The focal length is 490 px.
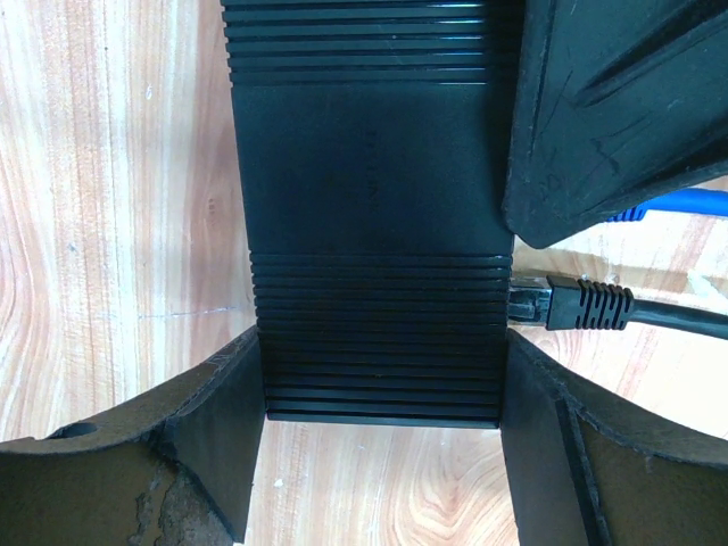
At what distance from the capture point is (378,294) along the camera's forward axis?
12.2 cm

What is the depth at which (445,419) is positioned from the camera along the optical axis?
131 millimetres

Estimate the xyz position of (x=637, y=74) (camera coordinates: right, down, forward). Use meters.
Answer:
(0.043, -0.032, 0.076)

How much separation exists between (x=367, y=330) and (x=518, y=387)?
1.55 inches

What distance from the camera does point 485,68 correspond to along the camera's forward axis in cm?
10.1

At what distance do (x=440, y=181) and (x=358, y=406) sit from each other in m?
0.06

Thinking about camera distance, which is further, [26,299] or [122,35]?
[26,299]

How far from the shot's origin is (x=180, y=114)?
0.458ft

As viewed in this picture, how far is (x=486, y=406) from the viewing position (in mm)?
128

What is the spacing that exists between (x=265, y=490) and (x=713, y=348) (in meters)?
0.16

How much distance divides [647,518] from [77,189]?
162 mm

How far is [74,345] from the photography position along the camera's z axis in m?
0.17

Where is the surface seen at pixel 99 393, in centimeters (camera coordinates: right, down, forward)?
(-9.4, 4.3, 17.9)

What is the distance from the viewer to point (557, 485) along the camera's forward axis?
8.9 cm

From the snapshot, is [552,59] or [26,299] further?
[26,299]

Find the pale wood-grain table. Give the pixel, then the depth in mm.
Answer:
(46, 226), 157 mm

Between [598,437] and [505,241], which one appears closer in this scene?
[598,437]

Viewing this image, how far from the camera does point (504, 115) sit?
10.4 centimetres
